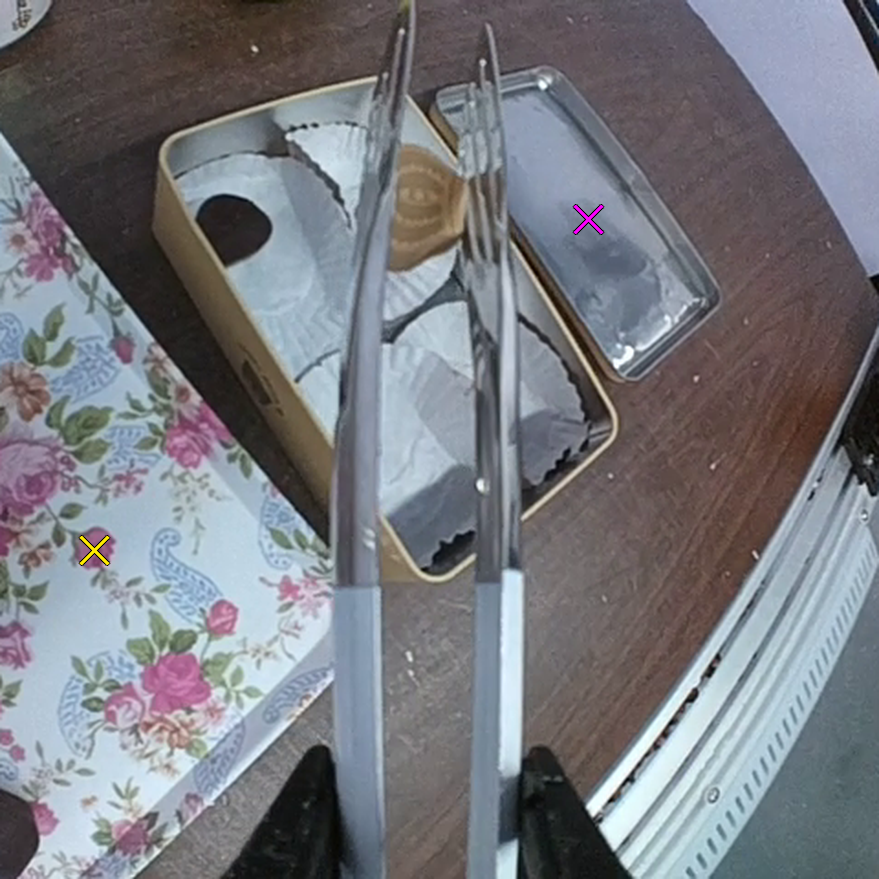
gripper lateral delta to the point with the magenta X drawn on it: 9 cm to the right
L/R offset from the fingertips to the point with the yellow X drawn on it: 12 cm to the left
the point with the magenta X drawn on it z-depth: 34 cm
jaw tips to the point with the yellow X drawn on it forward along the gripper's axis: 10 cm
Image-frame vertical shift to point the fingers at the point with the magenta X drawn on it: up
